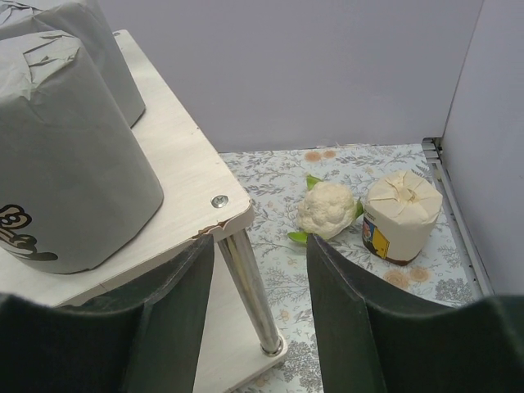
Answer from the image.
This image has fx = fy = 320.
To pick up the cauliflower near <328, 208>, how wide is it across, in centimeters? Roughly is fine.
My estimate is 9 cm.
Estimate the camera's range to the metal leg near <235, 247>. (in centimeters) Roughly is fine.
24 cm from the camera.
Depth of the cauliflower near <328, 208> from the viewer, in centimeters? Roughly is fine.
Around 56 cm.
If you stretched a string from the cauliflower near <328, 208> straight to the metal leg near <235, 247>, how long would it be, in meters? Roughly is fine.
approx 0.34 m
